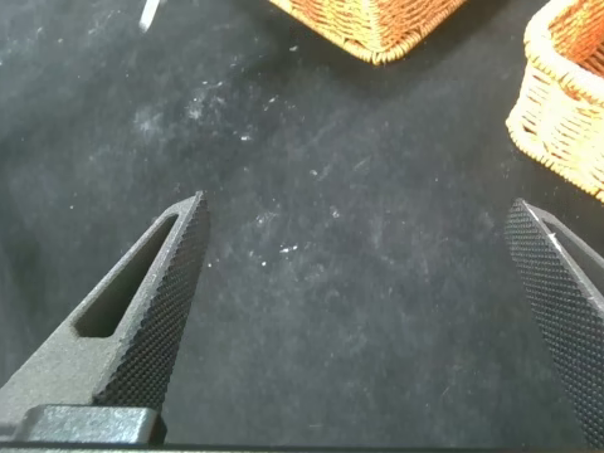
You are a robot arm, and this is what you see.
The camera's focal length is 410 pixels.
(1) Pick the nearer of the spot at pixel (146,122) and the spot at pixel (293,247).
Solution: the spot at pixel (293,247)
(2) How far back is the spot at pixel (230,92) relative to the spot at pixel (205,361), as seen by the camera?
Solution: about 4 in
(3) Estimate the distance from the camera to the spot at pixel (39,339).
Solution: about 11 in
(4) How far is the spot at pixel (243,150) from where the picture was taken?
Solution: about 12 in
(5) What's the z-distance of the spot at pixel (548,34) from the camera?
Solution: about 7 in
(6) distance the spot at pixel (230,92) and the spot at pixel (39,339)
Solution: about 9 in
